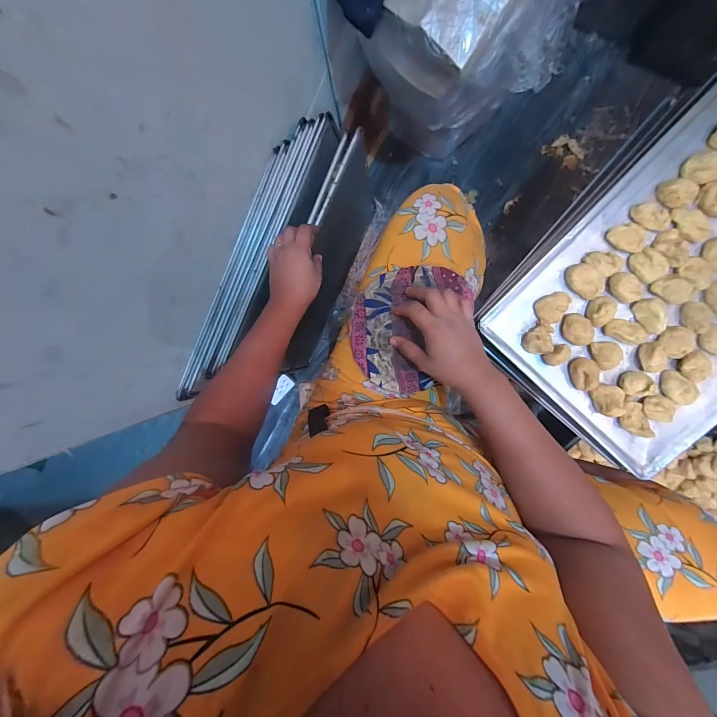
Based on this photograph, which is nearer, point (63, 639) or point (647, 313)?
point (63, 639)

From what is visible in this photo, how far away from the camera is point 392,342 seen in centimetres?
41.8

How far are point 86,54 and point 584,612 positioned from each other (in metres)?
0.56

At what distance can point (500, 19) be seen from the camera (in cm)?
39.0

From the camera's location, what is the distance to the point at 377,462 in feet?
0.84

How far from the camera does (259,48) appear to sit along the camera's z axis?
35.2 centimetres

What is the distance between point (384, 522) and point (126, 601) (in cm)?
15.2

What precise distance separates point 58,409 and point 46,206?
22.0 centimetres

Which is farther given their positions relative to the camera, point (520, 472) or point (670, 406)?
point (670, 406)

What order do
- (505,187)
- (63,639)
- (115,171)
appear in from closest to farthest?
(63,639), (115,171), (505,187)

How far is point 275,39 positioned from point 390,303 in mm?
344

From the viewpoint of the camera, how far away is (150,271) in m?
0.37

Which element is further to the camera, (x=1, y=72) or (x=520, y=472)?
(x=520, y=472)

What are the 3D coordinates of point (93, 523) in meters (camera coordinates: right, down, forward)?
(-0.142, 0.089, 0.166)

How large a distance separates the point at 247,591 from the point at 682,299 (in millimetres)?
591

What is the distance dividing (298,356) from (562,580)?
0.59 m

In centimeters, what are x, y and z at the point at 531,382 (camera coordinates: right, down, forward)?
(25.8, 3.6, 45.9)

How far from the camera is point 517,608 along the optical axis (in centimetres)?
20.3

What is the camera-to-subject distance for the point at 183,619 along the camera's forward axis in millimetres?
145

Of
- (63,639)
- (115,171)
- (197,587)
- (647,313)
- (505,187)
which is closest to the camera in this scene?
(63,639)

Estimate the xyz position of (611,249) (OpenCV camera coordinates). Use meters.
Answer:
(0.349, -0.151, 0.425)

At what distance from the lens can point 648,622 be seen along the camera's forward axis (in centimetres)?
25.5

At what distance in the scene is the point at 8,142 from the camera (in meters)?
0.20
